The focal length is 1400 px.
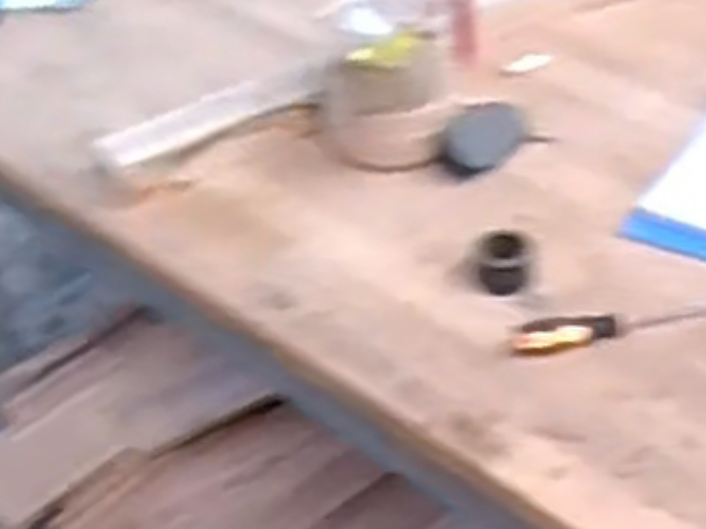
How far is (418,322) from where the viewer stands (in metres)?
1.040

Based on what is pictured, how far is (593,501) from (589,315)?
0.175 metres

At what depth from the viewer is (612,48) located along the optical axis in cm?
130.7

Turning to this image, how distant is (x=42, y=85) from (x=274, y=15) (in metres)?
0.242

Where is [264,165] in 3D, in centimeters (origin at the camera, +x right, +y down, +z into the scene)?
(-7.4, -8.3, 120.5)

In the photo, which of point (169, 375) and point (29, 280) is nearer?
point (169, 375)

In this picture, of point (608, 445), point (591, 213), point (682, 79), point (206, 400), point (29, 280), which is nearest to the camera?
point (608, 445)

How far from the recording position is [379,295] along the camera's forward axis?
106.9 cm

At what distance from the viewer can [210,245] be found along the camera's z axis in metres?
1.134

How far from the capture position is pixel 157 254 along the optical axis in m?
1.127

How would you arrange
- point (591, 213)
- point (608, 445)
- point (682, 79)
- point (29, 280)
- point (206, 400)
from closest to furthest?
point (608, 445)
point (591, 213)
point (682, 79)
point (206, 400)
point (29, 280)

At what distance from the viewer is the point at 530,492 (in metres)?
0.903

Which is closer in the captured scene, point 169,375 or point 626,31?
point 626,31

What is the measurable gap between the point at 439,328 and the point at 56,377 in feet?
2.103

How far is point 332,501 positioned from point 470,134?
437 millimetres

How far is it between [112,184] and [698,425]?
531mm

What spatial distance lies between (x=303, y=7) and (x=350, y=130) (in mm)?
312

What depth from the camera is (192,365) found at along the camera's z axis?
59.08 inches

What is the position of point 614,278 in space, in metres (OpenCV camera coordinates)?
(0.198, 0.011, 1.049)

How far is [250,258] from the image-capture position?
1.119 meters

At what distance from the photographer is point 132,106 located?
136.3cm

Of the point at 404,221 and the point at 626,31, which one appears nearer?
the point at 404,221

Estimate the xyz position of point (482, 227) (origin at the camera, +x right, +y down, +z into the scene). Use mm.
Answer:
(103, -30, 1112)
